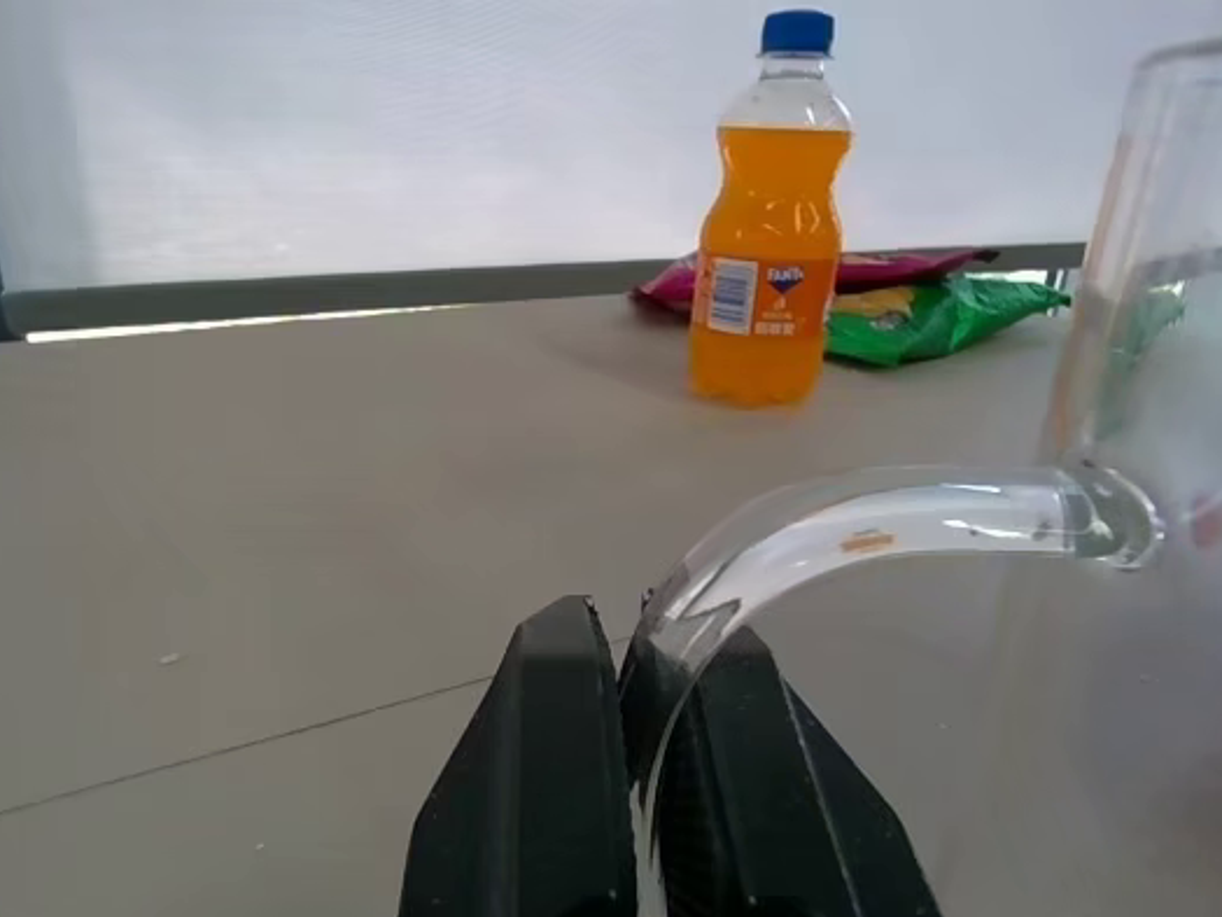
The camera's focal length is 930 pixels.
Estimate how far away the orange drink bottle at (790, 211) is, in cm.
40.7
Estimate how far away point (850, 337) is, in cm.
50.4
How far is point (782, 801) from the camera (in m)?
0.07
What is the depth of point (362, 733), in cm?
19.5
